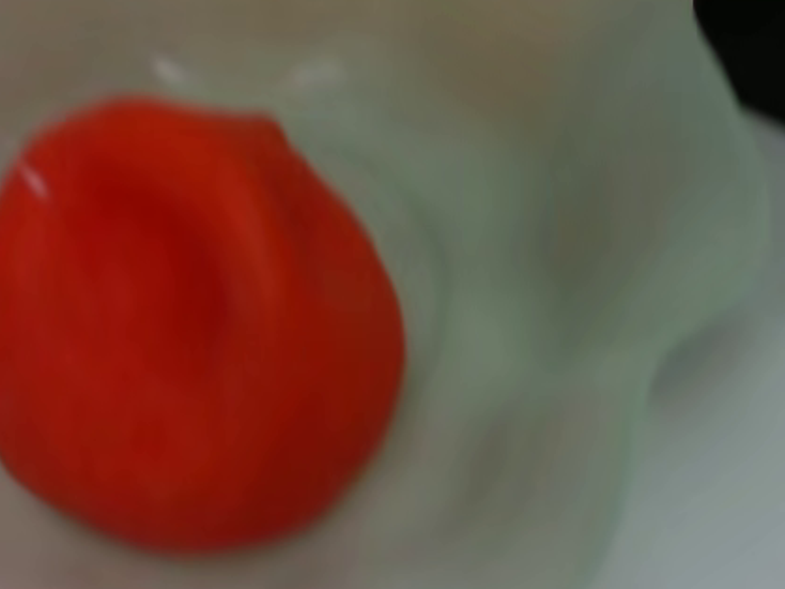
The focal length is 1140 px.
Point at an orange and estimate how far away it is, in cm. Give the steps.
Pixel: (173, 323)
Edges: (123, 541), (245, 115)
Size in the image = √((245 - 123)² + (541 - 115)²) = 443 px
True size ≈ 8.9 cm
Depth = focal length · true size / size in the image = 1140 · 8.9 / 443 = 22.9 cm
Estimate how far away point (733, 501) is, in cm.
24.3
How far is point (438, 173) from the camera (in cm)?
28.4
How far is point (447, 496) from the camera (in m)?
0.245
